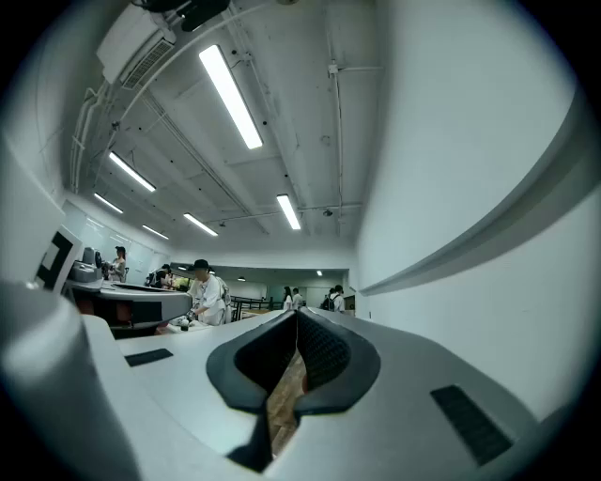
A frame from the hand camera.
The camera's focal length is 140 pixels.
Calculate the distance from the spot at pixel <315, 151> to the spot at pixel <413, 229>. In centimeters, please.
About 179.4 cm.
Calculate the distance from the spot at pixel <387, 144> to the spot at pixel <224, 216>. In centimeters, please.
About 461.4 cm.
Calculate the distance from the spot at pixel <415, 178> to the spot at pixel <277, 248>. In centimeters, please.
About 410.2 cm.
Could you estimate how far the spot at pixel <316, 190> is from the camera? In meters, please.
About 2.796 m.
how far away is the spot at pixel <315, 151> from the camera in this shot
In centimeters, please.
About 202.1 cm.
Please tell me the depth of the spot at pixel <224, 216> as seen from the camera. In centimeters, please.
About 434.9 cm.
